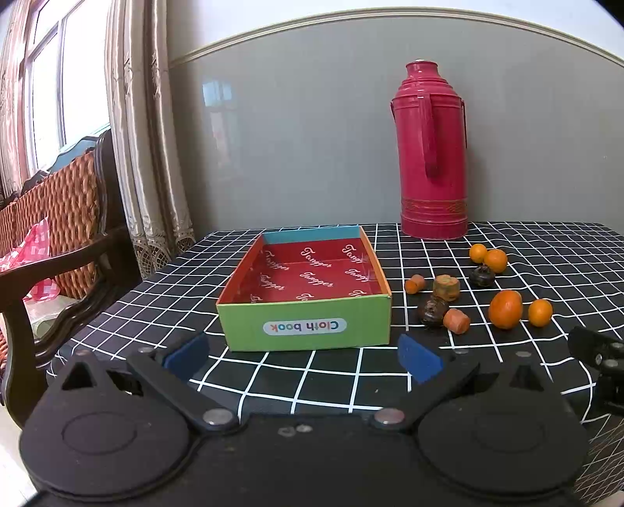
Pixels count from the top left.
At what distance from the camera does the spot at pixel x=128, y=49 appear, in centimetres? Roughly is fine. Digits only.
49
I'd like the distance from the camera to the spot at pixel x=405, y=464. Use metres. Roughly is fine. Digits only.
0.04
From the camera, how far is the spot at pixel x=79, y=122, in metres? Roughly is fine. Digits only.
0.87
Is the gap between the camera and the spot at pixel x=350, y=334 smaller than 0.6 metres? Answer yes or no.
yes
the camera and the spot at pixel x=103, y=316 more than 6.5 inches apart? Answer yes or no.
yes
